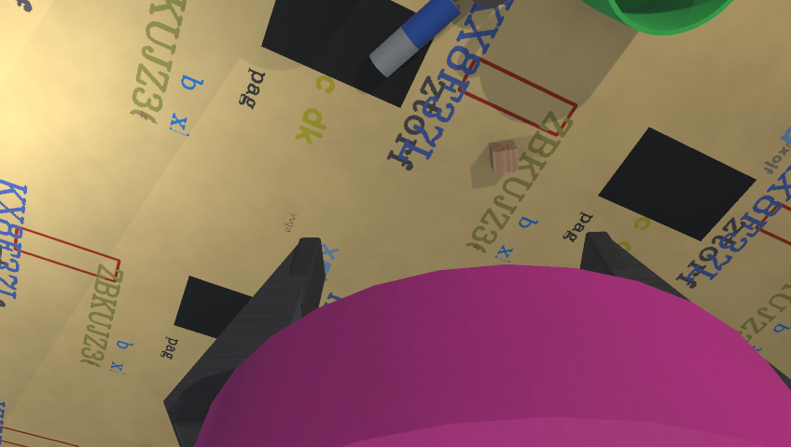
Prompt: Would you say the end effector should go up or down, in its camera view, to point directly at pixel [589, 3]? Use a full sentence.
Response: In my own camera frame, to point at pixel [589, 3] I have to go up.

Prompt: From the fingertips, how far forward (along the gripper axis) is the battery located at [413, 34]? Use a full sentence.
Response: The gripper's remaining advance to be level with the battery located at [413, 34] is 27.7 centimeters.

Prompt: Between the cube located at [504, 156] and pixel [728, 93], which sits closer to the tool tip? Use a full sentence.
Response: The jaws are nearer to one of the cube located at [504, 156] and pixel [728, 93], namely the cube located at [504, 156].

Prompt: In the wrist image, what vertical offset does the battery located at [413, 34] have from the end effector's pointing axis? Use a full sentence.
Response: To bring the jaws onto the battery located at [413, 34] vertically in the wrist view, the gripper should travel 0.4 centimeters up.

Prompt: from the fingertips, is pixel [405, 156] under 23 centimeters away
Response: No.

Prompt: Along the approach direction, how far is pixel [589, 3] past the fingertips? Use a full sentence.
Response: Along the tool axis, pixel [589, 3] sits beyond the tool tip by 27.8 centimeters.

